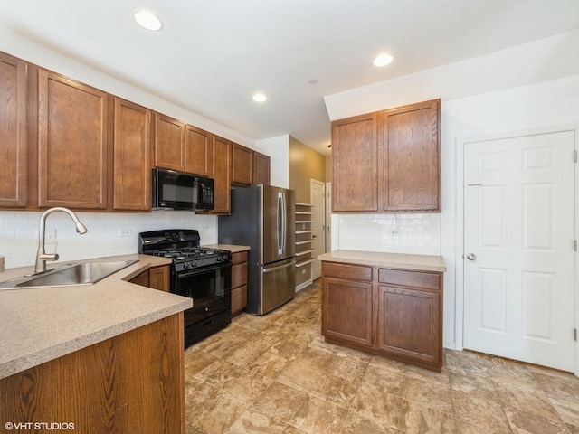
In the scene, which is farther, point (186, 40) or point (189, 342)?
point (189, 342)

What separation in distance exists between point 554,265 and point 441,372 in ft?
4.40

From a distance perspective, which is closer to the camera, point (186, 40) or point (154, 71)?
point (186, 40)

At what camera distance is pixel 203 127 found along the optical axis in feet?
11.2

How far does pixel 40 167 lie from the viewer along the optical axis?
1.81m

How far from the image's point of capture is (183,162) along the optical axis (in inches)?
111

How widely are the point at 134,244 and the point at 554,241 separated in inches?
158

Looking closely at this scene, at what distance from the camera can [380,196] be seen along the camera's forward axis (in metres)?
2.48

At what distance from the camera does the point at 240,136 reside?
406 cm

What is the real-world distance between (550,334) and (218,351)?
2.98 m

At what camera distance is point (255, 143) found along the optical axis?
439cm

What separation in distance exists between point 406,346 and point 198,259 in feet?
6.98

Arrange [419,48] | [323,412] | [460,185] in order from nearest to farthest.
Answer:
[323,412] → [419,48] → [460,185]

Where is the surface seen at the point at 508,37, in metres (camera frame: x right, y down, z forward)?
(1.70, -1.39, 1.90)

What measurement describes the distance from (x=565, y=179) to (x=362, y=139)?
1.72 meters

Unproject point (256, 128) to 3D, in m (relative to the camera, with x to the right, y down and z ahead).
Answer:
(-0.51, -1.38, 3.83)

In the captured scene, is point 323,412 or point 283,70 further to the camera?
point 283,70

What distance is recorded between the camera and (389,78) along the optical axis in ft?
8.06

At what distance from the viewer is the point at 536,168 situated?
2.16 metres

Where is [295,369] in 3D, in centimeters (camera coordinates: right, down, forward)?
(5, 132, 212)

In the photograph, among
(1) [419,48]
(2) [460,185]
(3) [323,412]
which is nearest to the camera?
(3) [323,412]

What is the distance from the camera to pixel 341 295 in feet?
7.95

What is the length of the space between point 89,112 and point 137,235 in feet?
4.15
